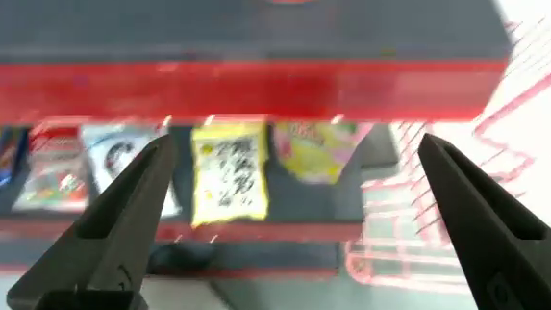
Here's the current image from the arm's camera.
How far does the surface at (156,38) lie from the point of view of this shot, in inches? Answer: Maybe 7.4 in.
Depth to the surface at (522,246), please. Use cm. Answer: The surface at (522,246) sits about 7.3 cm away.
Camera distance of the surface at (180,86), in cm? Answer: The depth is 19.3 cm.
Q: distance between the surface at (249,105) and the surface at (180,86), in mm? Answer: Around 44 mm.
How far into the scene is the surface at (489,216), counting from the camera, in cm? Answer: That's 8.2 cm.
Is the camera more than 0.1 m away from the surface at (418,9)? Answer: yes
